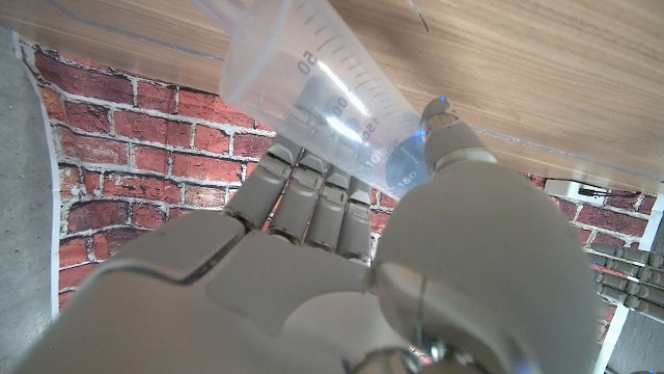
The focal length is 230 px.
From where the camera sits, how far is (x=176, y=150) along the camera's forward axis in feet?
1.939

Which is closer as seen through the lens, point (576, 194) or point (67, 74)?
point (67, 74)

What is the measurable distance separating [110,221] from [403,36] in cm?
77.7

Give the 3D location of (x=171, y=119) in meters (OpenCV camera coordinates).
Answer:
(-0.413, -0.174, 0.579)

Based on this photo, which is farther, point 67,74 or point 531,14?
point 67,74

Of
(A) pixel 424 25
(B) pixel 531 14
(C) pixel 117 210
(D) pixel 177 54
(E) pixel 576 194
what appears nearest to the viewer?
(B) pixel 531 14

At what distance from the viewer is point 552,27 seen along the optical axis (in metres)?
0.148

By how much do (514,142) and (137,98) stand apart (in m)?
0.832

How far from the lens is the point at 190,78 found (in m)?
0.467

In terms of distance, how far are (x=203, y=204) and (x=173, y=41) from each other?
0.408 m

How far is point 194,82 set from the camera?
49.5 centimetres

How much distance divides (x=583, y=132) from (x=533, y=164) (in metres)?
0.331

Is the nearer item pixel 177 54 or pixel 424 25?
pixel 424 25

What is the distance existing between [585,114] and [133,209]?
88.8cm

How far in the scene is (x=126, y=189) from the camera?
1.937 feet

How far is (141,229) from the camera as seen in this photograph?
61.5 cm

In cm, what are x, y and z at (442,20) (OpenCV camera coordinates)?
(7.5, -11.3, 16.1)

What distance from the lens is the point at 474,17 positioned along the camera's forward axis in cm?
15.2

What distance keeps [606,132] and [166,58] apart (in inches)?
25.07

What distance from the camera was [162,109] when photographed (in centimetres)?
57.3

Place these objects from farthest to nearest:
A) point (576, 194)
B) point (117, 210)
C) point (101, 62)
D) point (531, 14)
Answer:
point (576, 194) → point (117, 210) → point (101, 62) → point (531, 14)

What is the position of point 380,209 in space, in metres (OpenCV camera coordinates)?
(0.123, 0.036, 0.638)

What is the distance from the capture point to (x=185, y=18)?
0.770ft
